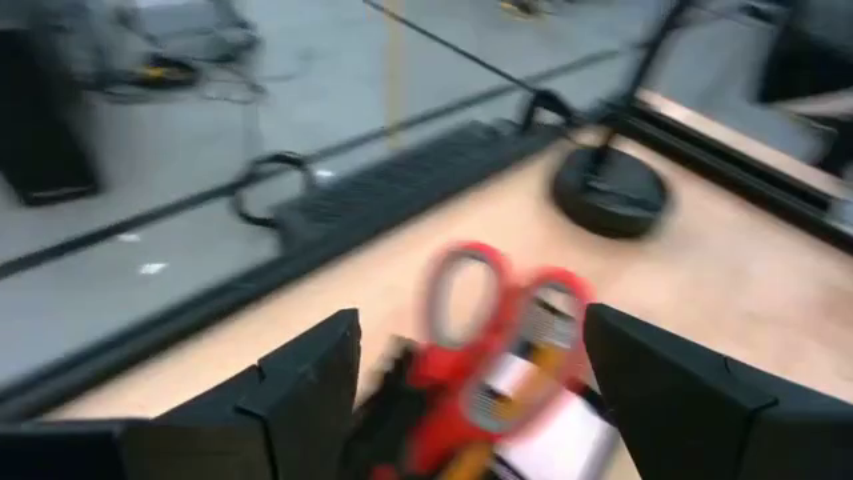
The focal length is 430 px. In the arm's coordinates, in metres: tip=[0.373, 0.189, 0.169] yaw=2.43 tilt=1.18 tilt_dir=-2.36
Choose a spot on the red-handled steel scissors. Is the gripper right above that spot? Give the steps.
Red-handled steel scissors: at (472, 418)
Spot straight below the gripper: (418, 457)
Offset right in the image ≈ 0.018 m
Offset up in the image ≈ 0.009 m
Image right, in the arm's axes = (cos(yaw), sin(yaw)) = (cos(2.43), sin(2.43)) = (-0.757, 0.653)
Image up, in the arm's axes = (-sin(yaw), cos(yaw)) = (-0.653, -0.757)
Move = offset right * image right + offset up * image up = 0.018 * (-0.757, 0.653) + 0.009 * (-0.653, -0.757) = (-0.020, 0.005) m
Target = tip + move = (0.373, 0.189) + (-0.020, 0.005) = (0.353, 0.194) m
Length of the move = sqrt((-0.020)^2 + 0.005^2) = 0.021 m
Lined up (within 0.02 m)? 0.021 >= 0.02, so no
